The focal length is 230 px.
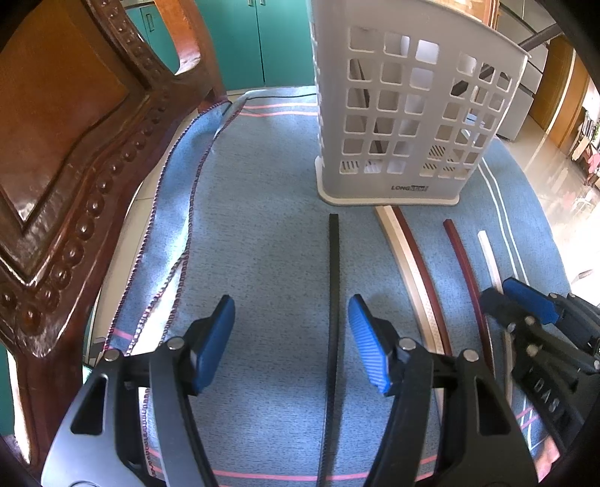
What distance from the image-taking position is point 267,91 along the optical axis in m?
0.26

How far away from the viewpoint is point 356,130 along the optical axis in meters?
0.12

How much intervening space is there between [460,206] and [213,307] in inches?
8.76

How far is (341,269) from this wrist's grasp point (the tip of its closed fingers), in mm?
43

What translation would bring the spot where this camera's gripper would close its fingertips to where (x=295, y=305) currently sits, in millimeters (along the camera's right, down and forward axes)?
(3, 4, 8)

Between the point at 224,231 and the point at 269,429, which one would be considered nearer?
the point at 269,429

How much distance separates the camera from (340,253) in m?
0.16

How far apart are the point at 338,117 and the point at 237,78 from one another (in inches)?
55.11

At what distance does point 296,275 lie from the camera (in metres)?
0.15

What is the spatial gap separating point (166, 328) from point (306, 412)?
99 mm

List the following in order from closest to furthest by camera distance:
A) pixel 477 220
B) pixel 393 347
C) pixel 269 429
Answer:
pixel 393 347 → pixel 269 429 → pixel 477 220

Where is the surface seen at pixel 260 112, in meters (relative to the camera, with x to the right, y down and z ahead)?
(-0.034, -0.151, 0.236)

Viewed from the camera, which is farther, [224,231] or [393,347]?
[224,231]

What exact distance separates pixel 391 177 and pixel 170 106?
181 mm

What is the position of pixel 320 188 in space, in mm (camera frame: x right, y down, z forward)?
(25, -44, 185)

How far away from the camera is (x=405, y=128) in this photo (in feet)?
0.39

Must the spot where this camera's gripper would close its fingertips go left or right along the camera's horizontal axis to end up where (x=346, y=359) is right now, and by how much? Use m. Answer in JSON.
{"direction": "right", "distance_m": 0.034}

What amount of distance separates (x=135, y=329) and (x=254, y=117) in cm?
23.6

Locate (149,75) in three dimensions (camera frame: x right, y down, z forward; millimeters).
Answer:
(-102, -121, 110)

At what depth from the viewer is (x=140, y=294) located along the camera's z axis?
0.14 metres

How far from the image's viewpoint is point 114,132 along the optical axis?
0.10 metres

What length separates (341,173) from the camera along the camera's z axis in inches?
6.14

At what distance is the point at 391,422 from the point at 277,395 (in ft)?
0.28

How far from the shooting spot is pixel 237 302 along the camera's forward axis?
0.14 m

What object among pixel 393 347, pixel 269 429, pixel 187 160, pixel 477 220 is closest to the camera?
pixel 393 347

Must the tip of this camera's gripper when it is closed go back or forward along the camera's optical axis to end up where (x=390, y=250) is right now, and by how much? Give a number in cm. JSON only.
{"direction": "forward", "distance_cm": 2.5}

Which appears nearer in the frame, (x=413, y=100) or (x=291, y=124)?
(x=413, y=100)
